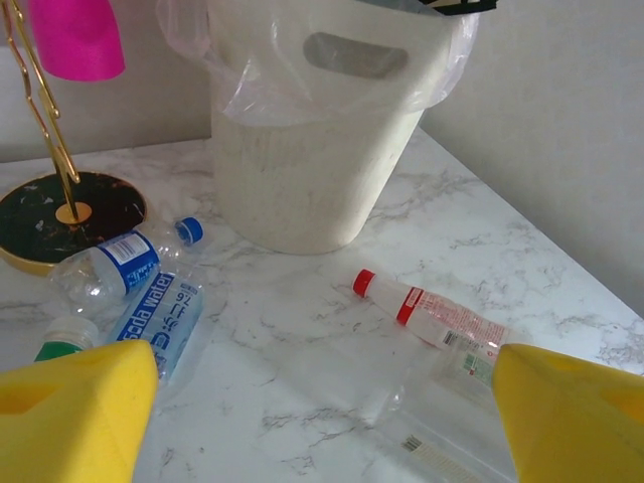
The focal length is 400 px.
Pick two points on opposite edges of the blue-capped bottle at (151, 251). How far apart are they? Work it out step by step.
Real span: about 15.4 cm
Opposite edges: (61, 295), (201, 228)
Apparent span = sqrt((201 - 61)^2 + (295 - 228)^2) = 155 px
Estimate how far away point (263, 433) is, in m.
0.347
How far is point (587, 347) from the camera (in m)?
0.505
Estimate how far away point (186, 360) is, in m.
0.376
